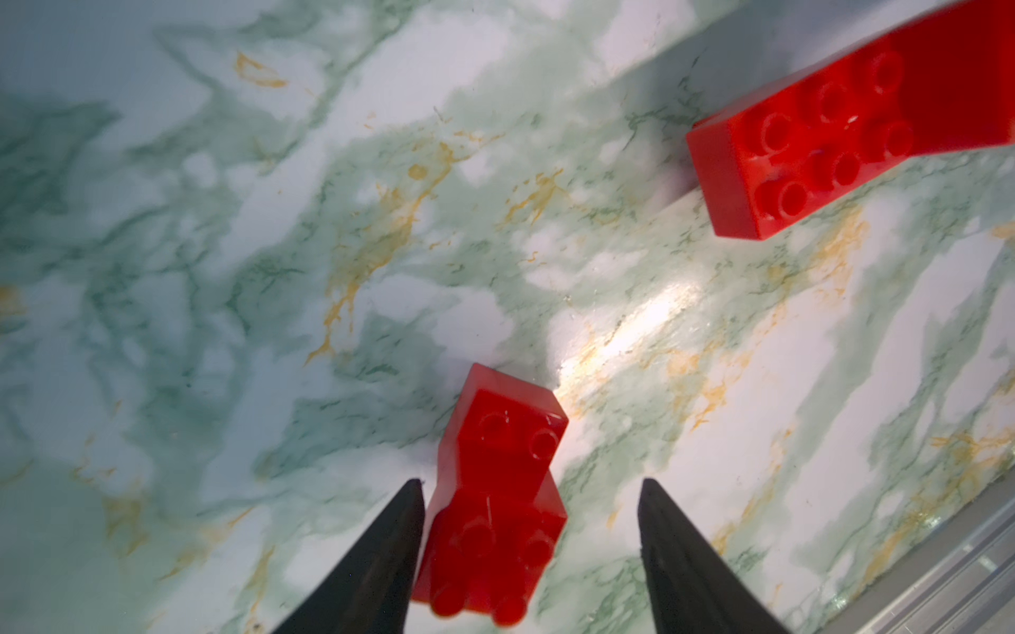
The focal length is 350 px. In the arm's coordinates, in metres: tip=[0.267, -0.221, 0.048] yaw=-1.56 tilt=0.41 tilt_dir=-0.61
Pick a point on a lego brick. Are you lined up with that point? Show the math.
Lego brick: at (491, 542)
Going straight down, the gripper lands at: (524, 499)
Error right in the picture ≈ -0.011 m
Error up in the picture ≈ 0.000 m
Picture right, in the arm's axes = (cos(yaw), sin(yaw)) = (cos(-1.56), sin(-1.56)) = (0.011, -1.000)
Picture up, in the arm's axes = (-sin(yaw), cos(yaw)) = (1.000, 0.011)
Move = error right × picture right + error up × picture up = -0.011 × (0.011, -1.000) + 0.000 × (1.000, 0.011) = (0.000, 0.011) m
Goal = tip + move = (0.267, -0.221) + (0.000, 0.011) = (0.267, -0.210) m
Length of the move = √(0.000² + 0.011²) = 0.011 m
Lined up (within 0.02 m)? 0.011 < 0.02, so yes
